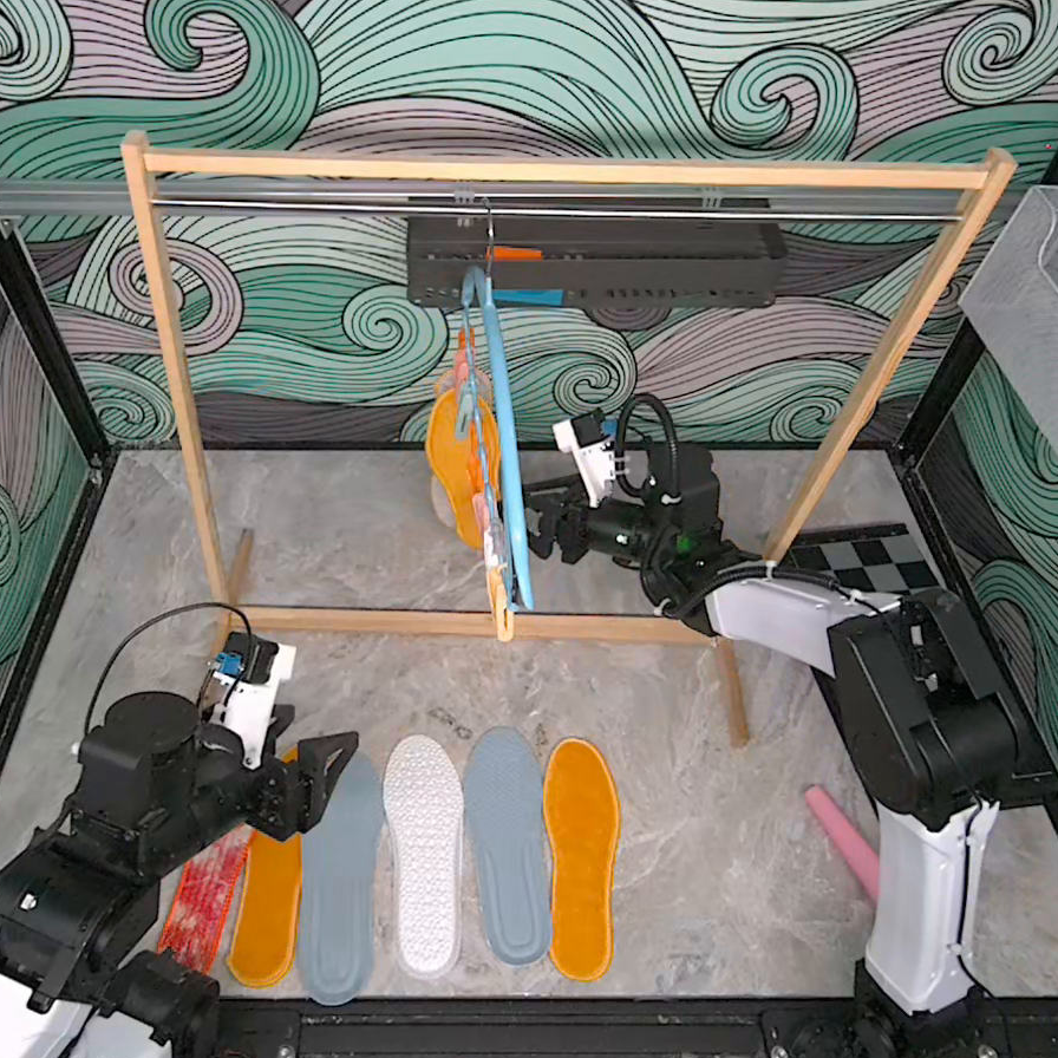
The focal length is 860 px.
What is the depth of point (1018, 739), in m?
0.551
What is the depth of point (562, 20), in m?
0.840
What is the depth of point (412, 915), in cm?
82.4
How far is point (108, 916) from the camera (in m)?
0.490
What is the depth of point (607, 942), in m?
0.821
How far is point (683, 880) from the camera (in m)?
0.856
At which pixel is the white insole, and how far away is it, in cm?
(424, 801), 89.7 cm
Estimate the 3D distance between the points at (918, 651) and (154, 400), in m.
1.016
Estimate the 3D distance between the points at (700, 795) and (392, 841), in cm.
32.7
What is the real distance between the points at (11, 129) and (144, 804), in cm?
77.9
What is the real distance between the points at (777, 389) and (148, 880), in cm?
101.8
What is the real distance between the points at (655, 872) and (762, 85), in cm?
81.2
